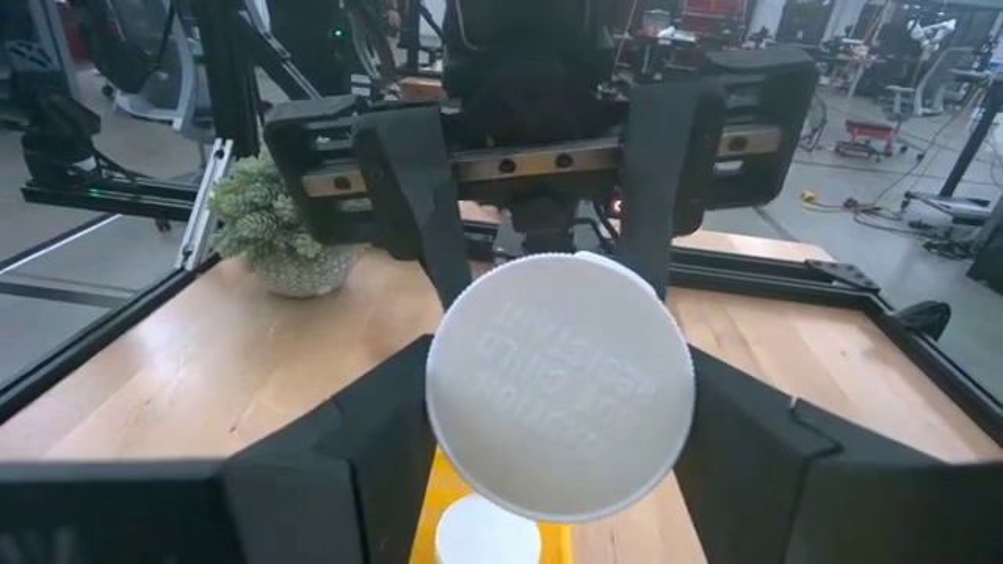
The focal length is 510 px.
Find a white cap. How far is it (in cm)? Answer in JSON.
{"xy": [561, 389], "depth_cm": 8.1}
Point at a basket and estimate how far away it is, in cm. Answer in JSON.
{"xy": [447, 488], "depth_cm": 26.9}
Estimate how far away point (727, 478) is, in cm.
7.5
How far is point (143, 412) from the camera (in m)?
0.338
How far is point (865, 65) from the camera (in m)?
4.165
